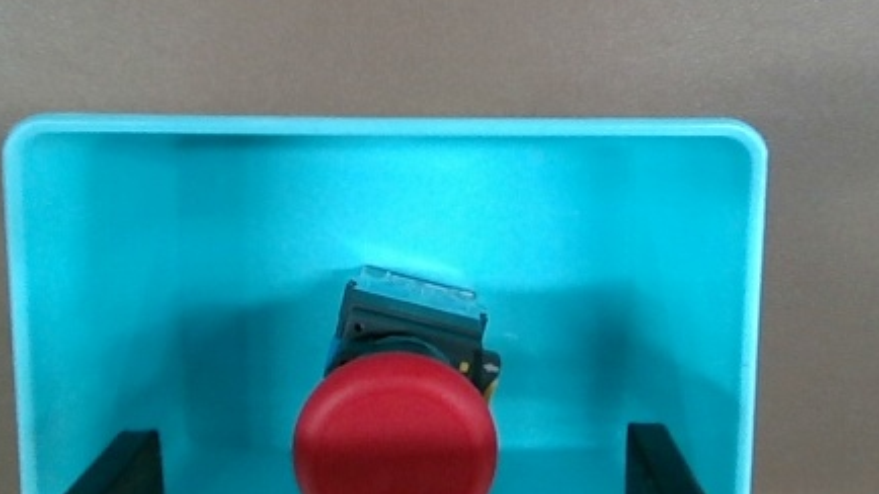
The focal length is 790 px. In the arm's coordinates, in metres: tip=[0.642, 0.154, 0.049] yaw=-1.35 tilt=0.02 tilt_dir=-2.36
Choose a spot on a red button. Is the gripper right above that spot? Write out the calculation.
Red button: at (393, 438)
Going straight down, the gripper lands at: (398, 445)
Error right in the image ~ 0.000 m
Error up in the image ~ 0.011 m
Image right, in the arm's axes = (cos(yaw), sin(yaw)) = (cos(-1.35), sin(-1.35)) = (0.219, -0.976)
Image up, in the arm's axes = (-sin(yaw), cos(yaw)) = (0.976, 0.219)
Move = error right * image right + error up * image up = 0.000 * (0.219, -0.976) + 0.011 * (0.976, 0.219) = (0.011, 0.002) m
Goal = tip + move = (0.642, 0.154) + (0.011, 0.002) = (0.653, 0.156) m
Distance to move = sqrt(0.011**2 + 0.002**2) = 0.011 m
Lined up (within 0.02 m)? 0.011 < 0.02, so yes
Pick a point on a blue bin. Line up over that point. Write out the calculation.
Blue bin: at (187, 250)
Going straight down, the gripper lands at: (398, 445)
Error right in the image ~ -0.061 m
Error up in the image ~ 0.030 m
Image right, in the arm's axes = (cos(yaw), sin(yaw)) = (cos(-1.35), sin(-1.35)) = (0.219, -0.976)
Image up, in the arm's axes = (-sin(yaw), cos(yaw)) = (0.976, 0.219)
Move = error right * image right + error up * image up = -0.061 * (0.219, -0.976) + 0.030 * (0.976, 0.219) = (0.016, 0.066) m
Goal = tip + move = (0.642, 0.154) + (0.016, 0.066) = (0.658, 0.220) m
Distance to move = sqrt(0.016**2 + 0.066**2) = 0.068 m
Lined up to begin with (within 0.02 m)? 0.068 >= 0.02, so no
